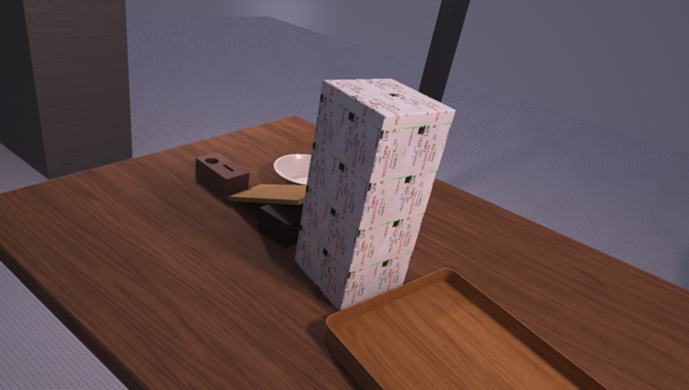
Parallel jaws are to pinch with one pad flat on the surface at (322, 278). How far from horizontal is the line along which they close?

Approx. 0 deg.

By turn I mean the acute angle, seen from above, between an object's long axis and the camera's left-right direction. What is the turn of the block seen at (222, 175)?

Approx. 42 deg.

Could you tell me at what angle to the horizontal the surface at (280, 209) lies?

Approx. 0 deg.

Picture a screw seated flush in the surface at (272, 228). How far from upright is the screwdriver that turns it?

Approx. 90 deg.

